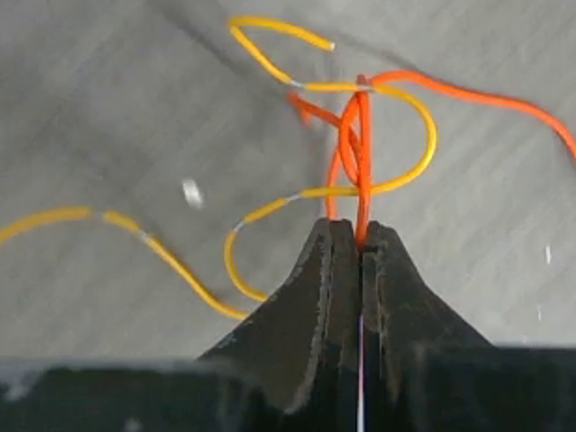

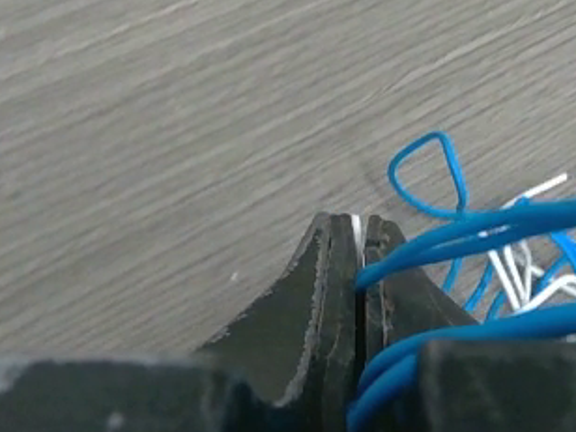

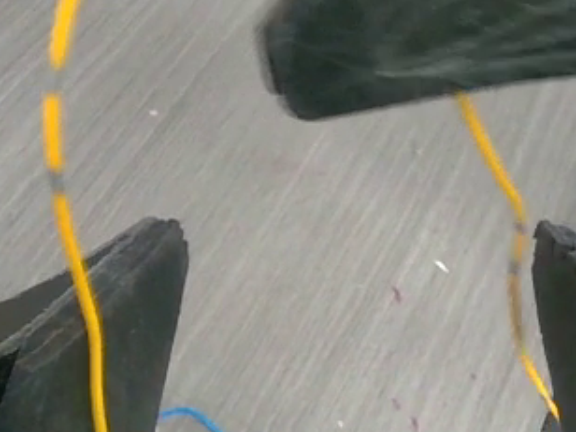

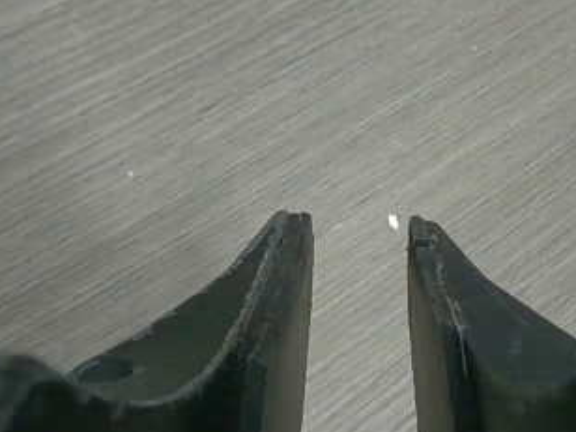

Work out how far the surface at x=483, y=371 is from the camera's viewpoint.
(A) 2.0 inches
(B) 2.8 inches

B

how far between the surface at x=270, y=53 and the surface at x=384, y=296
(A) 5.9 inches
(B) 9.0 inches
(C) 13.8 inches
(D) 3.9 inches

D

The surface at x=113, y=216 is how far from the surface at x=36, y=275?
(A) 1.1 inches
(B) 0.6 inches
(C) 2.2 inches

A

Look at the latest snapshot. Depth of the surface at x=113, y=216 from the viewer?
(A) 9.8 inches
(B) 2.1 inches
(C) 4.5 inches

A

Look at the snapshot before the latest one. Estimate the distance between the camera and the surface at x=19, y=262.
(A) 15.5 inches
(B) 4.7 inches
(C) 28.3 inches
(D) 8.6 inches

A

